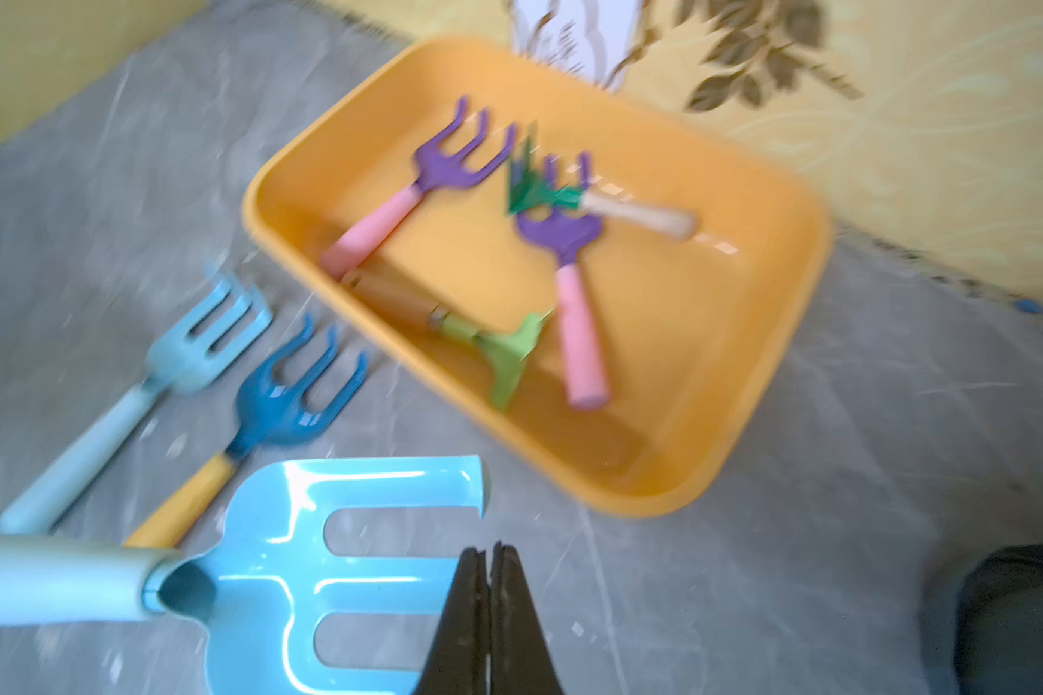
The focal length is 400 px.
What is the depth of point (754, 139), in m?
0.35
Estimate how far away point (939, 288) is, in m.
0.31
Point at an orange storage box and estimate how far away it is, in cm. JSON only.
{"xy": [697, 307], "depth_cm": 31.2}
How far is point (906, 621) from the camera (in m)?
0.22
